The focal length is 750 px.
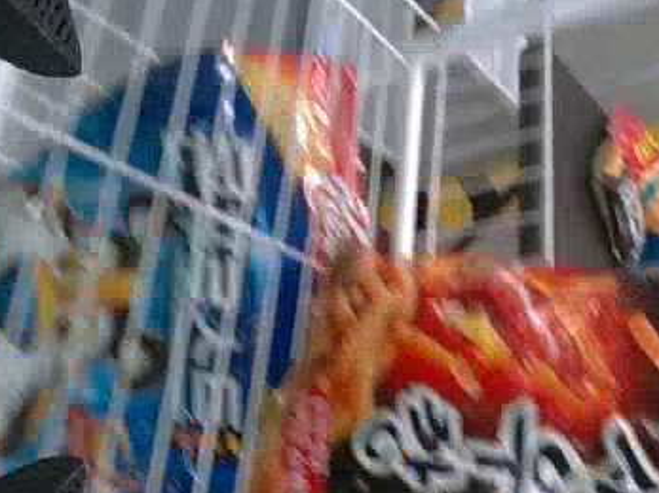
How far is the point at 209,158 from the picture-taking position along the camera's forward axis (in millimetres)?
415

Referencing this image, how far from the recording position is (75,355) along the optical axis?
1.354 ft

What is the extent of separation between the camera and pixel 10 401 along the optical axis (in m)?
0.423

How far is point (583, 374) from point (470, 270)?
0.075 meters

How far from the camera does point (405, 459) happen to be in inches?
11.81

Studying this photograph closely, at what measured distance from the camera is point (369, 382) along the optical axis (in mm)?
325

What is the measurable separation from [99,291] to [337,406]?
0.535 feet

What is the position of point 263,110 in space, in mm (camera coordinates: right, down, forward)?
(-37, -76, 424)

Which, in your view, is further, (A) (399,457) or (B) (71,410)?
(B) (71,410)

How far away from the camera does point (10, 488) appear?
5.16 inches

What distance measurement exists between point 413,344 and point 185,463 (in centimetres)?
14.4

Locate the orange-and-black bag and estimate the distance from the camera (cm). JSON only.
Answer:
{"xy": [525, 429], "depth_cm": 29.1}

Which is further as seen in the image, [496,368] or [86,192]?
[86,192]

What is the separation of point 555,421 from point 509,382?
0.024 meters

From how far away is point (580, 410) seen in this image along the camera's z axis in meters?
0.291

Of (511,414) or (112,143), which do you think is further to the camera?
(112,143)

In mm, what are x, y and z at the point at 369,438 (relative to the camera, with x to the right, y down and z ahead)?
(17, 81, 311)

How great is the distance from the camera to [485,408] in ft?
0.982
